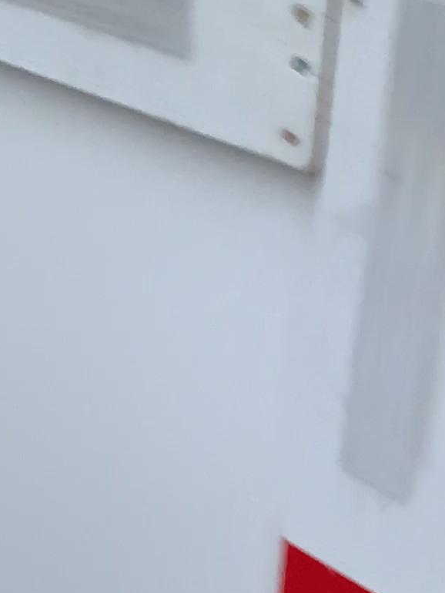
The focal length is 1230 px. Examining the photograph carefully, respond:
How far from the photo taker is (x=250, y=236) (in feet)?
2.71

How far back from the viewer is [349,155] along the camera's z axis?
28.5 inches

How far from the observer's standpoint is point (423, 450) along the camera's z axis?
743mm

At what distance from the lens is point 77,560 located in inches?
44.0

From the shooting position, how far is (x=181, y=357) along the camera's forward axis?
36.1 inches

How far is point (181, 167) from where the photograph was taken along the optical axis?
2.82 feet

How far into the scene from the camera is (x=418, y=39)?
26.3 inches

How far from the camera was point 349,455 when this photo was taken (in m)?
0.78

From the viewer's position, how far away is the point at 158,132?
2.83 feet
